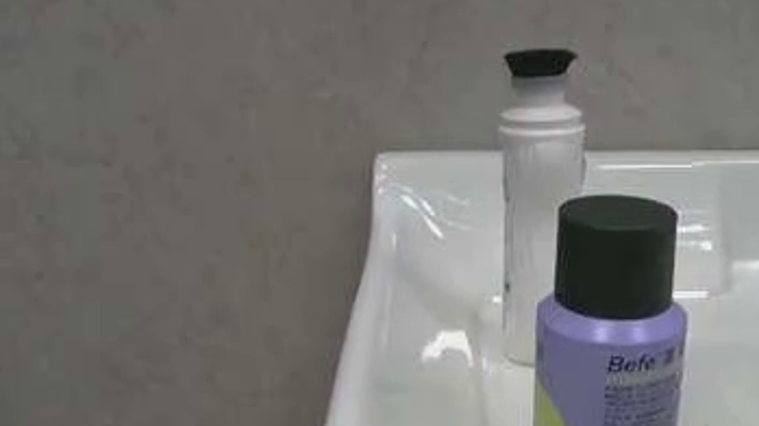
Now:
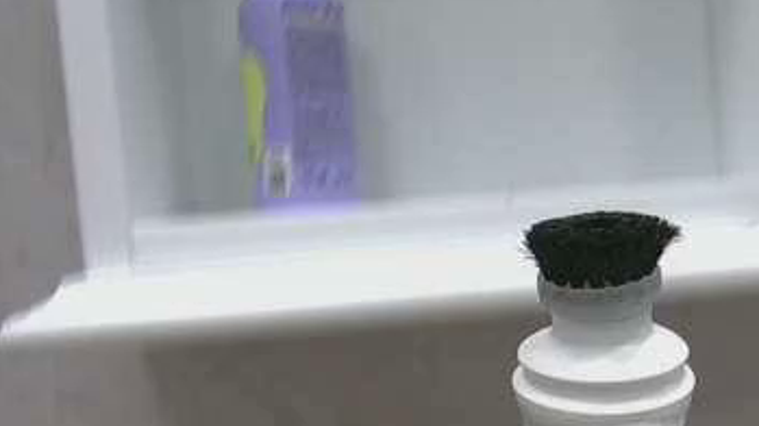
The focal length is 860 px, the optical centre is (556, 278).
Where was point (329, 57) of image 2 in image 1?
out of view
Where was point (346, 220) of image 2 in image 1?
out of view
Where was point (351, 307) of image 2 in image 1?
out of view
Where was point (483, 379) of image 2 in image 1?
out of view
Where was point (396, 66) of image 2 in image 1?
out of view
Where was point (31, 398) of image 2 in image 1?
out of view
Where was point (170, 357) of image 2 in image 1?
out of view
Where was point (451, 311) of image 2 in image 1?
out of view
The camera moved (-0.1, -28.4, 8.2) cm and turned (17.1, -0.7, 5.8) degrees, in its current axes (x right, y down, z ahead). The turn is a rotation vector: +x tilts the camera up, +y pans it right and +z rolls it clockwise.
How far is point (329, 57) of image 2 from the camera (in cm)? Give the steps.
Same point in image 1: out of view, so can't triangulate
Depth by eye ~ 35.5 cm
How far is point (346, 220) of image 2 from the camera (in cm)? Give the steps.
Same point in image 1: out of view, so can't triangulate
Depth by eye ~ 33.3 cm
